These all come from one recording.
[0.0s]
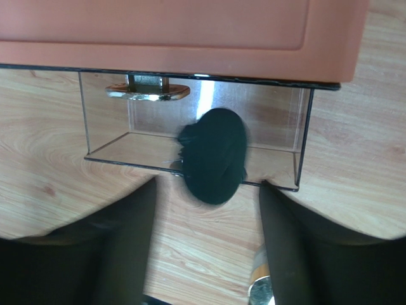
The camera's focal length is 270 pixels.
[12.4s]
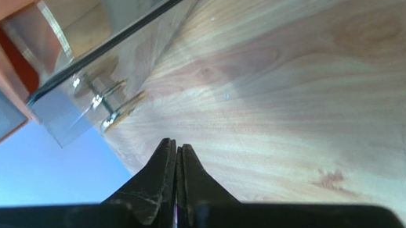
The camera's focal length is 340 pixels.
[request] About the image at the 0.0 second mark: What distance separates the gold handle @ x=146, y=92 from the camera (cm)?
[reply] about 12.0 cm
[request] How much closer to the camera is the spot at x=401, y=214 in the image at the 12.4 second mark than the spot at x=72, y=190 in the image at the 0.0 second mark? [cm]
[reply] 20.7 cm
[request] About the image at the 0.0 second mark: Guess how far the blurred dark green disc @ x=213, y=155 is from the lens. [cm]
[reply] about 10.9 cm
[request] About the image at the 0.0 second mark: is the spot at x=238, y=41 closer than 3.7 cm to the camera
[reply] no
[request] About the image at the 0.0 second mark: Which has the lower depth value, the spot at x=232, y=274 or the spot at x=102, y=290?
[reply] the spot at x=102, y=290
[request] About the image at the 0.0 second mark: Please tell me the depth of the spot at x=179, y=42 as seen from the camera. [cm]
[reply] about 8.8 cm
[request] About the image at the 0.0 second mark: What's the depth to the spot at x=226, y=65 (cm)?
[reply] about 8.4 cm
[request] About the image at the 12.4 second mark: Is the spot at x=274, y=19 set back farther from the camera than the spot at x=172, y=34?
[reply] no
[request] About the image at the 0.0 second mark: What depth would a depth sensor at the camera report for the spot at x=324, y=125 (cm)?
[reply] about 22.1 cm
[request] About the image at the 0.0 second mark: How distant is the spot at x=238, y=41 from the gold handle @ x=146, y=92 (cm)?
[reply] about 5.2 cm
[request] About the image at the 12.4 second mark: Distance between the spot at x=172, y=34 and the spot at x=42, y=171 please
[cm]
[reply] about 60.1 cm
